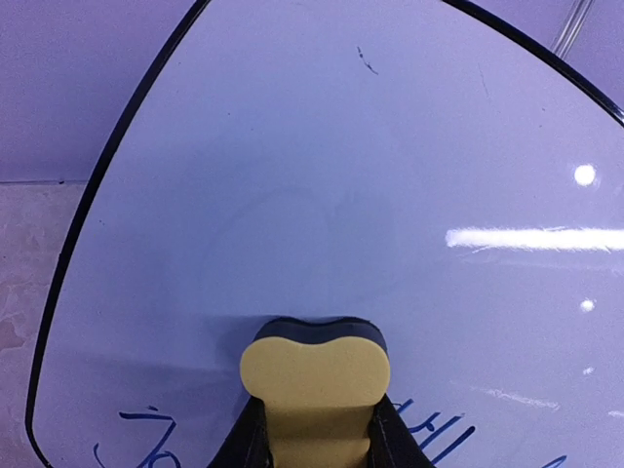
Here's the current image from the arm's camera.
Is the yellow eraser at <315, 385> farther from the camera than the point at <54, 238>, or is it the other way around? point at <54, 238>
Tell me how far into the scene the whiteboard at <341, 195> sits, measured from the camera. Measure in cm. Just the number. 10.1
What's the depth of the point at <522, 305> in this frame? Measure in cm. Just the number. 9.7
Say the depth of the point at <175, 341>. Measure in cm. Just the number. 11.0
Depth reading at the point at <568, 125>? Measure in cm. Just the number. 9.2
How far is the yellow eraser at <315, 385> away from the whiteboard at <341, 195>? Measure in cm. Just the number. 5.4
